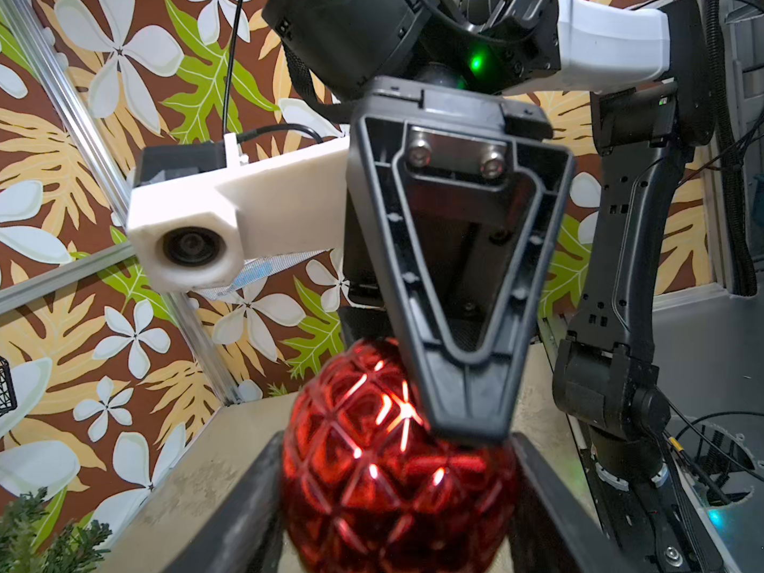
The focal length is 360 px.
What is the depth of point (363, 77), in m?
0.17
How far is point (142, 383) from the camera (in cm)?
70.8
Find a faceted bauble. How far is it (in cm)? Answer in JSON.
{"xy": [388, 506], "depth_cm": 6.5}
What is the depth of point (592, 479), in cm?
38.4
